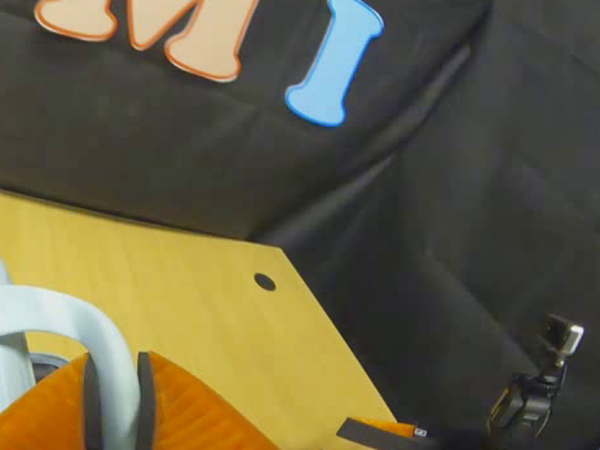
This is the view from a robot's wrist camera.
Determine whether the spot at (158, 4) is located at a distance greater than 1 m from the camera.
No
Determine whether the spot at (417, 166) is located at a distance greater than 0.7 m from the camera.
Yes
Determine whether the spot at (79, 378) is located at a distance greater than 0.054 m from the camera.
Yes
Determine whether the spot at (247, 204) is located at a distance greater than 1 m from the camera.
No
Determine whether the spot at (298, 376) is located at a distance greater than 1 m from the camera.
No
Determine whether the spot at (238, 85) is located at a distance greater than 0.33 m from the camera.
Yes
